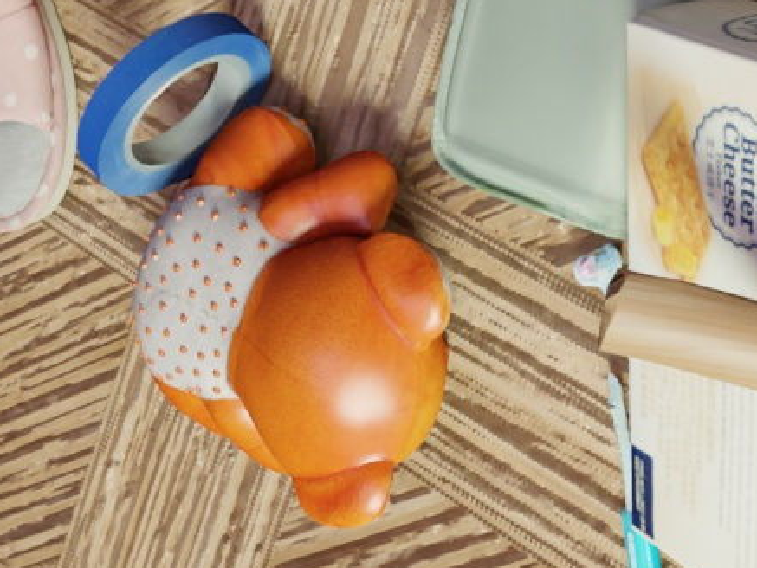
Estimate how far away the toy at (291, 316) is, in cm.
70.0
